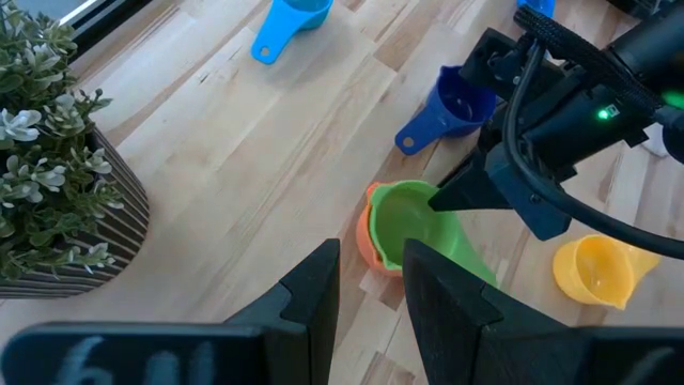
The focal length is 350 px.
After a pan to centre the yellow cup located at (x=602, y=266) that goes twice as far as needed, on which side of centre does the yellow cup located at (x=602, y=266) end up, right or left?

left

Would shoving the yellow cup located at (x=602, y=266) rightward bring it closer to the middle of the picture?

no

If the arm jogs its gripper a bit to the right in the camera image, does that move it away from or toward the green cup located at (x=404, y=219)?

toward

